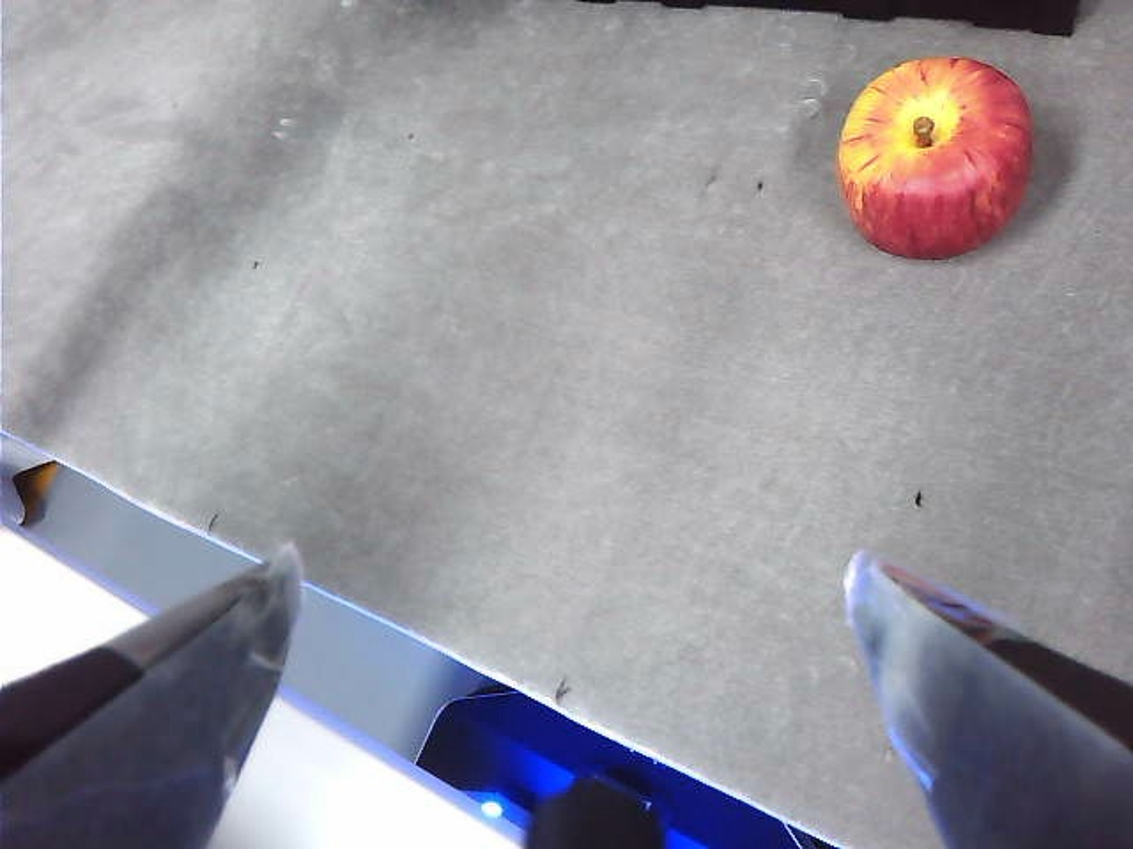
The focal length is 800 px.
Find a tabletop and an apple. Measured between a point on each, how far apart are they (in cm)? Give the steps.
Tabletop: at (531, 321), depth: about 39.7 cm
Apple: at (933, 156), depth: about 28.8 cm
Offset across the image: about 15.8 cm
Depth offset = 39.7 - 28.8 = 10.9 cm
Total distance = sqrt(offset across the image^2 + depth offset^2) = sqrt(15.8^2 + 10.9^2) = 19.2 cm
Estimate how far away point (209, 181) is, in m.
0.526
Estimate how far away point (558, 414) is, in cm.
37.5
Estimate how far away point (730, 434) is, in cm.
34.4
